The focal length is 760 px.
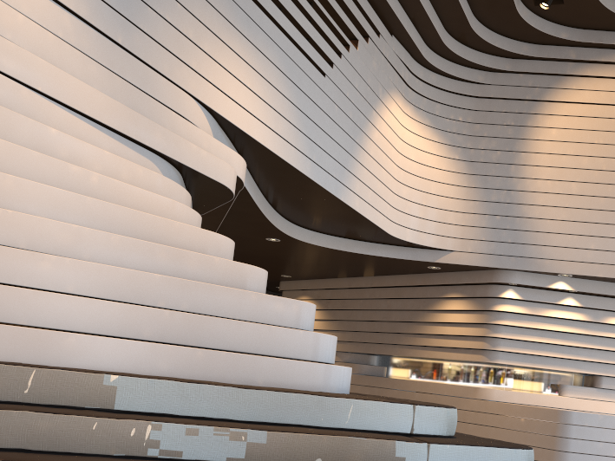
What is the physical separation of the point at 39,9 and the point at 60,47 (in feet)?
0.71

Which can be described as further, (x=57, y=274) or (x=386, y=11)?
(x=386, y=11)

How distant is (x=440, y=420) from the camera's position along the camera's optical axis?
4.14m

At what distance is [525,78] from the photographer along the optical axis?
10.6m

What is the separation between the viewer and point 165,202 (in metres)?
4.74

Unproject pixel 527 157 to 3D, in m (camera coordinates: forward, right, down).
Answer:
(10.43, 2.99, -0.99)

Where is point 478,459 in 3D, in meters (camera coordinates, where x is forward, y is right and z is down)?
(3.92, 0.91, 1.21)

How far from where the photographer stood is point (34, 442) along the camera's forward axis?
10.3ft

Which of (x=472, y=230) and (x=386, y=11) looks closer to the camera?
(x=386, y=11)

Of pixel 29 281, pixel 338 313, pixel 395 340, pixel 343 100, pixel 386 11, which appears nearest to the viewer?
pixel 29 281

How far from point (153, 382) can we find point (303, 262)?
27.7ft

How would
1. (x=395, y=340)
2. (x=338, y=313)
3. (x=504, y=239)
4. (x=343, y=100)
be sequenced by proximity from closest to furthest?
(x=343, y=100)
(x=504, y=239)
(x=395, y=340)
(x=338, y=313)

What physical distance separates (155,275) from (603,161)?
7.90 metres

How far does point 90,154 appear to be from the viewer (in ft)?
14.6

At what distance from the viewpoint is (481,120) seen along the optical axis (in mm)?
10652

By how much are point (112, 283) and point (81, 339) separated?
0.38m

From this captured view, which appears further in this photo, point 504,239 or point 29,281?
point 504,239

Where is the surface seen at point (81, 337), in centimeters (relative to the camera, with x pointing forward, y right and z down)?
(359, -105, 50)

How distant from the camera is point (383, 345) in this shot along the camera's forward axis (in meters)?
12.3

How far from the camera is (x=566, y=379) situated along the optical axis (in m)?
11.0

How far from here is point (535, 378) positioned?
11.0 m

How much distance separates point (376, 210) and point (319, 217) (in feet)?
2.30

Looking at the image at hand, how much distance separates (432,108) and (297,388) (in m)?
7.06
